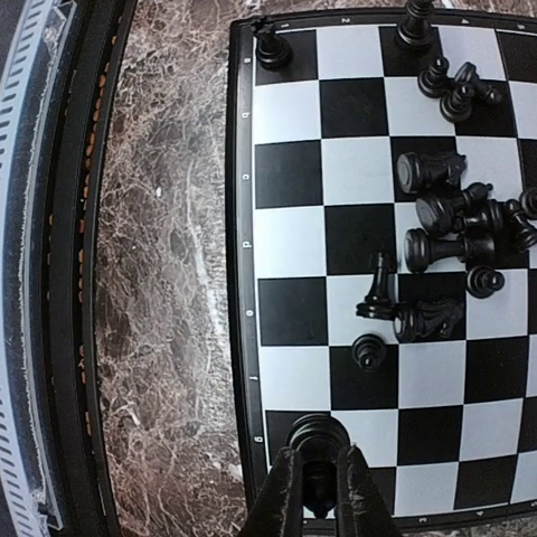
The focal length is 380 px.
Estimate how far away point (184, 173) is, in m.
0.19
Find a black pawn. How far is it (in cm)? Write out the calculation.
Pixel: (486, 280)
Opposite edges: (485, 266), (485, 298)
Apparent size = 298 - 266 = 32 px
Actual size ≈ 1.4 cm
Distance from the camera = focal length * actual size / apparent size = 380 * 1.4 / 32 = 16.6 cm
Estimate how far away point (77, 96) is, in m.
0.20
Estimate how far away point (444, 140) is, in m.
0.16
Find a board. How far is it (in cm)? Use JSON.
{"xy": [505, 418], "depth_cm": 16.3}
